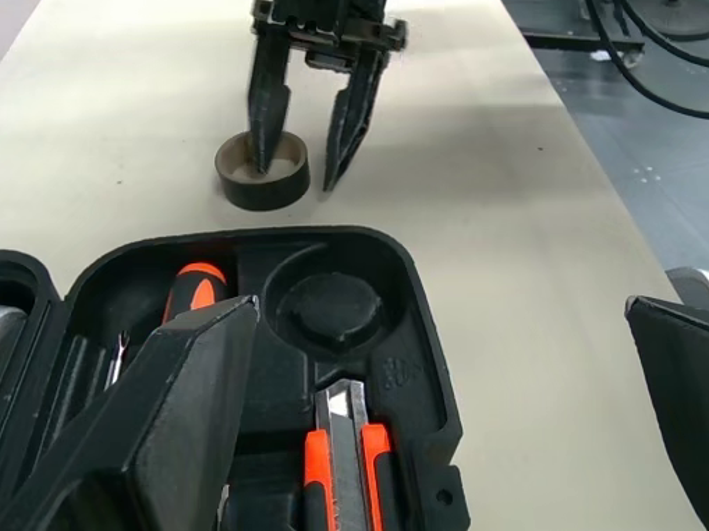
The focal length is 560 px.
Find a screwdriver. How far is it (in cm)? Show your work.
Pixel: (346, 445)
Opposite edges: (308, 491), (378, 491)
Size in pixels = 378 − 308 = 70 px
Actual size ≈ 2.1 cm
Depth = focal length × actual size ÷ size in pixels = 560 × 2.1 ÷ 70 = 16.8 cm
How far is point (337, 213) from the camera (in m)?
0.284
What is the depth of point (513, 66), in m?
0.394
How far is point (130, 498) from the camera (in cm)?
5.8
